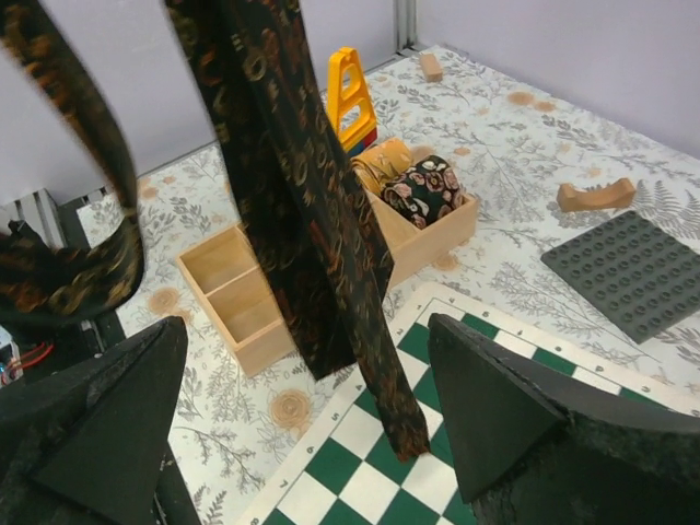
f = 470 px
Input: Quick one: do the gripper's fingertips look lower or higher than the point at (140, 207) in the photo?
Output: Lower
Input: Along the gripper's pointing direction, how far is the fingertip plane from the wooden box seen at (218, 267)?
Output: Around 11.0 inches
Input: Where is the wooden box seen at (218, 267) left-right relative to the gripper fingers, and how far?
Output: Left: 4.2 inches
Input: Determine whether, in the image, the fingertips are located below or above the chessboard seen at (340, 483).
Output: Above
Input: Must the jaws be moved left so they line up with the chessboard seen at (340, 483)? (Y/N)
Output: N
